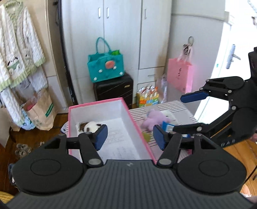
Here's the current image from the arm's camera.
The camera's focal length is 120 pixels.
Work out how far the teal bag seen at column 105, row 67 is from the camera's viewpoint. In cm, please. 92.1
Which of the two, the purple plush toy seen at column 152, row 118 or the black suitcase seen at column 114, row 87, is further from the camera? black suitcase
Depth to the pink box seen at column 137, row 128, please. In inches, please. 13.6
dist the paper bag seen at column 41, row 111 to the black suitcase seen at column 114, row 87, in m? 0.712
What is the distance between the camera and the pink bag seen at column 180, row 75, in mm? 1007
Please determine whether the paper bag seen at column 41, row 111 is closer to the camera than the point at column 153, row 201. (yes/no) no
